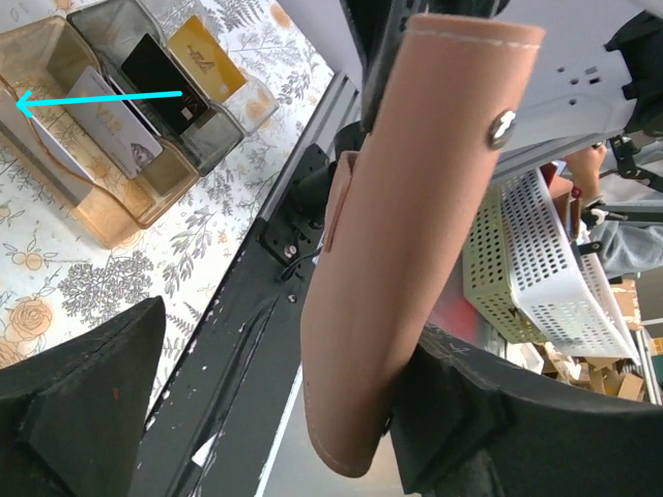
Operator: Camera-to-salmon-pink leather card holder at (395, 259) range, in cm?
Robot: 9 cm
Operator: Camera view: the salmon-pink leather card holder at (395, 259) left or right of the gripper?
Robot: Right
